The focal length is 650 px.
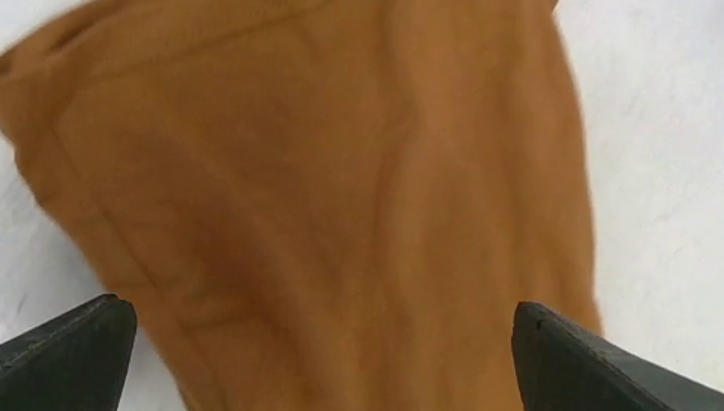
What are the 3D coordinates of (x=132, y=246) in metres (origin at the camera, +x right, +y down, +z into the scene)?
(-0.068, 0.012, 0.189)

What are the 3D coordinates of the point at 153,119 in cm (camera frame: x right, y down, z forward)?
(-6.1, -2.5, 18.9)

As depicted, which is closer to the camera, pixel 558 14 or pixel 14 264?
pixel 14 264

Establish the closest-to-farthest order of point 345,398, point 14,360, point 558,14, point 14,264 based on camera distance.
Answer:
point 14,360 < point 14,264 < point 345,398 < point 558,14

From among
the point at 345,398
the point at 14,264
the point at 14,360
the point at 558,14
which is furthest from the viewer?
the point at 558,14

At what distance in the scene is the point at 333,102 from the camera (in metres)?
0.210

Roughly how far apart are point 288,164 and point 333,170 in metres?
0.015

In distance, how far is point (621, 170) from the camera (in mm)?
255

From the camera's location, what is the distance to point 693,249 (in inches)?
10.59

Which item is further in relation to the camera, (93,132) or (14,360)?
(93,132)

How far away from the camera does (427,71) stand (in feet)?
0.717

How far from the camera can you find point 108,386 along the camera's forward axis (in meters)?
0.132

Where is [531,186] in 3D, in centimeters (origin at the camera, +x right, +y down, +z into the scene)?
(6.0, -0.6, 23.4)

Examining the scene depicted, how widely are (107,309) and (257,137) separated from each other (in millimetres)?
83

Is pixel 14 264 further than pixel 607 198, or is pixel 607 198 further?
pixel 607 198

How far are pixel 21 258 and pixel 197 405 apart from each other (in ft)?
0.221

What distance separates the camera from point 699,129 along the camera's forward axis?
268 mm

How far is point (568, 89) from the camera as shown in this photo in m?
0.241

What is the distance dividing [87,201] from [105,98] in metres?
0.030

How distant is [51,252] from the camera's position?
7.21 inches

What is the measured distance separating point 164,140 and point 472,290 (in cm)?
11.5

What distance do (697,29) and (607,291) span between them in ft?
0.366

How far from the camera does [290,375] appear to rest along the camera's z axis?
204 mm
